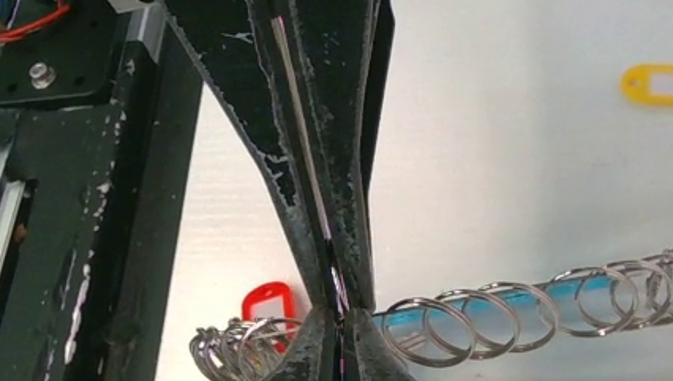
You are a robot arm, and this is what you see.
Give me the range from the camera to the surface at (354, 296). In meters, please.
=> 0.148
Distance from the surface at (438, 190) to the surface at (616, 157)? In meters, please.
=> 0.078
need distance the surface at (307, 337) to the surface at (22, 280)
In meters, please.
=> 0.245
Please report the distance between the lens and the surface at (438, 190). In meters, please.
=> 0.303
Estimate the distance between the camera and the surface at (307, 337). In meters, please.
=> 0.122
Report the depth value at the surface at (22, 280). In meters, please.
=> 0.321
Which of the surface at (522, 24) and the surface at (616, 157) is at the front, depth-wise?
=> surface at (616, 157)
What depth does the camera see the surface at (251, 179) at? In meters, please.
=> 0.327
